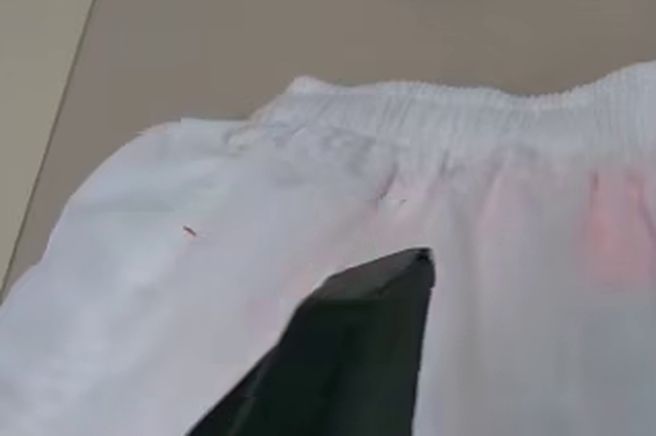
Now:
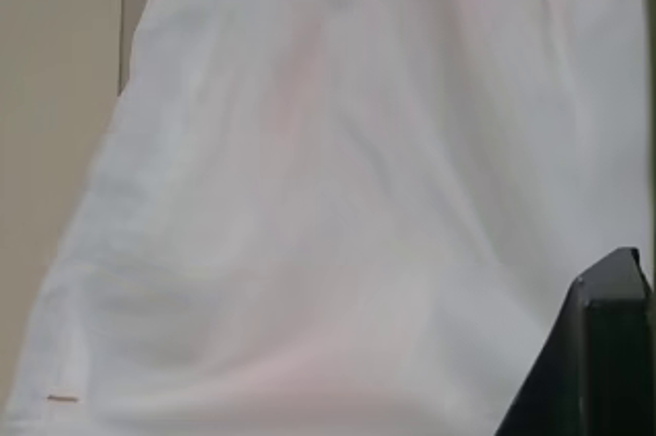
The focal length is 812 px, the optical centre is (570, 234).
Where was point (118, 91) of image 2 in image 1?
[17, 252]
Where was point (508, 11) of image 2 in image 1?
[535, 312]
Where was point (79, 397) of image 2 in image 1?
out of view
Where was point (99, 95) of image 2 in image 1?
out of view
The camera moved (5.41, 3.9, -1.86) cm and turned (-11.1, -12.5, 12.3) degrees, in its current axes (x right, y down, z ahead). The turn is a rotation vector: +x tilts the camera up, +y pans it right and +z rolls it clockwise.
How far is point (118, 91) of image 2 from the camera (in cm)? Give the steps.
Match in image 1: (17, 252)
Lens distortion: too large to triangulate
Depth ≈ 30.3 cm
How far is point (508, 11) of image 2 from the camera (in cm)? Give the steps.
Match in image 1: (535, 312)
Lens distortion: small
Corrected for the turn = (535, 312) rotated by (11.1, 12.5, -12.3) degrees = (714, 141)
Parallax in x = 714 - 508 = 206 px
Pixels from centre = 714 - 570 = 144 px
Depth = (focal length · move right - pixels from centre · move ahead) / parallax = (812 · 5.41 - 144 · (-1.86)) / 206 = (4392.92 - (-267.84)) / 206 = 4660.76 / 206 = 22.6 cm
